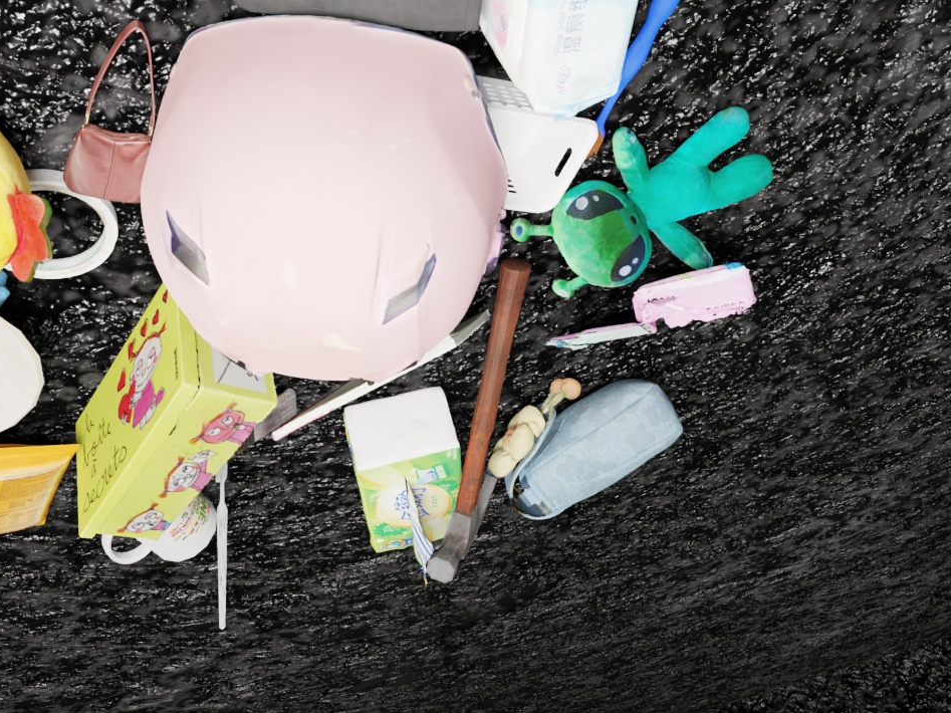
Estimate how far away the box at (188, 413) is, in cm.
74.7
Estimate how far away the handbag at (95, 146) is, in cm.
57.2
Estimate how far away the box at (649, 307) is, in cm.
76.9
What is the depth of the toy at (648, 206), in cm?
71.4
